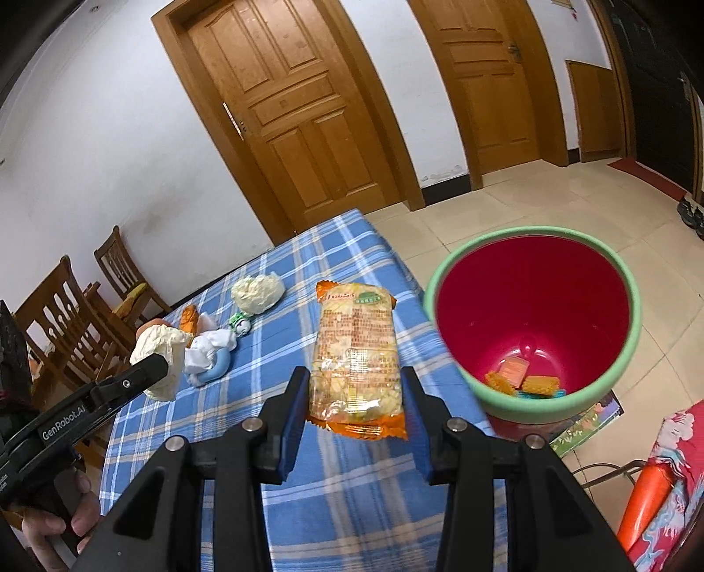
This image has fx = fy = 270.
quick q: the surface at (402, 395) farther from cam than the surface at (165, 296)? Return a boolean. false
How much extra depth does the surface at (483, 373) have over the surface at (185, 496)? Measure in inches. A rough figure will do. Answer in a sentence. The surface at (483, 373) is more remote from the camera than the surface at (185, 496) by 14 in.
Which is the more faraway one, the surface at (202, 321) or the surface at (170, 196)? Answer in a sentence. Looking at the surface at (202, 321) and the surface at (170, 196), the one further back is the surface at (170, 196).
